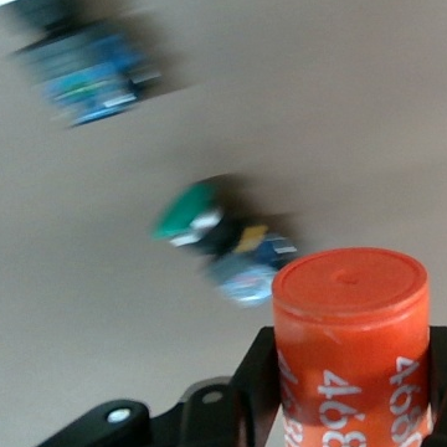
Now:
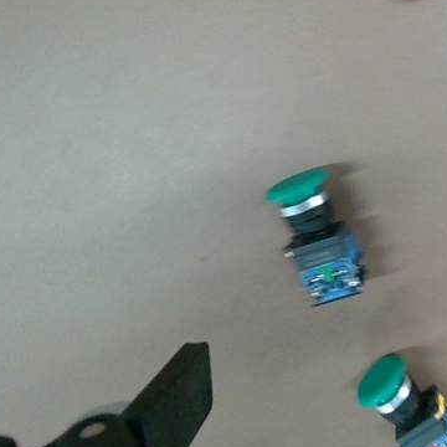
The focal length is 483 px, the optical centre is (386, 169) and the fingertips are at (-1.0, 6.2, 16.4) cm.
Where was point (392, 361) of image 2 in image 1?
[193, 191]
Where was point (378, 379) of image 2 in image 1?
[173, 211]
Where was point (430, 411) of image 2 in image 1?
[241, 242]
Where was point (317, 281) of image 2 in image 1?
[69, 95]
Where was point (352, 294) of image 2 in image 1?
[119, 113]
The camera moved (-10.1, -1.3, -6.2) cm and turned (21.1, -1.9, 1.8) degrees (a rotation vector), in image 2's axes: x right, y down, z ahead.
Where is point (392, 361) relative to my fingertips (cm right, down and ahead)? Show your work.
Match in image 1: (193, 191)
Lens distortion: small
With the camera's turn undone = (193, 191) rotated by (-21.1, 1.9, -1.8) degrees = (198, 386)
Shift in x = 198 − 392 = -194 px
Pixels from centre = 198 − 386 = -188 px
Depth = (focal length × move right − pixels from centre × move ahead) ÷ shift = (483 × (-10.1) − (-188) × (-6.2)) ÷ (-194) = (-4878.3 − 1165.6) ÷ (-194) = -6043.9 ÷ (-194) = 31.2 cm
Right of the camera = (x − centre x) × depth ÷ focal length = (392 − 386) × 31.2 ÷ 483 = 0.4 cm
Down from the camera = (y − centre y) × depth ÷ focal length = (361 − 169) × 31.2 ÷ 483 = 12.4 cm
Offset = (right, down, depth) − fingertips = (0.4, 12.4, 31.2) − (-1.0, 6.2, 16.4) = (1.4, 6.2, 14.8) cm
Between the fingers? no
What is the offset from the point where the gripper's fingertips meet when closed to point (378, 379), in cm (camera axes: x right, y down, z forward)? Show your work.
Match in image 1: (173, 211)
Lens distortion: small
With the camera's turn undone = (173, 211) rotated by (-21.1, 1.9, -1.8) degrees = (174, 411)
Shift in x = 174 − 378 = -204 px
Pixels from centre = 174 − 386 = -212 px
Depth = (focal length × move right − pixels from centre × move ahead) ÷ shift = (483 × (-10.1) − (-212) × (-6.2)) ÷ (-204) = (-4878.3 − 1314.4) ÷ (-204) = -6192.7 ÷ (-204) = 30.4 cm
Right of the camera = (x − centre x) × depth ÷ focal length = (378 − 386) × 30.4 ÷ 483 = -0.5 cm
Down from the camera = (y − centre y) × depth ÷ focal length = (379 − 169) × 30.4 ÷ 483 = 13.2 cm
Offset = (right, down, depth) − fingertips = (-0.5, 13.2, 30.4) − (-1.0, 6.2, 16.4) = (0.5, 7.0, 14.0) cm
Between the fingers? no
